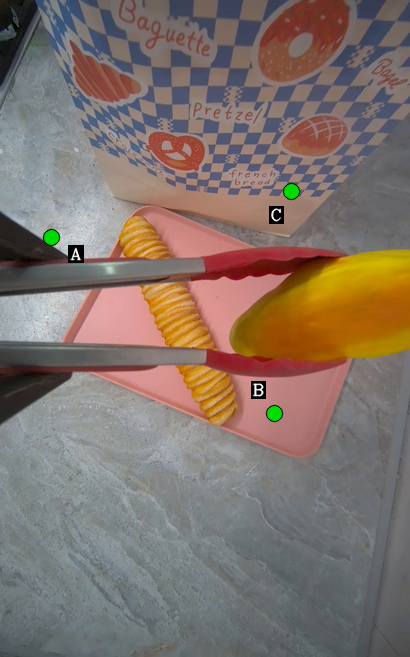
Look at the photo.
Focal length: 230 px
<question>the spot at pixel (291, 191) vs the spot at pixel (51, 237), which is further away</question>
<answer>The spot at pixel (51, 237).</answer>
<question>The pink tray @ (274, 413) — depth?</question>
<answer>~345 millimetres.</answer>
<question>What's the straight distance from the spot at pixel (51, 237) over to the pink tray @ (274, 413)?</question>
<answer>~418 millimetres.</answer>
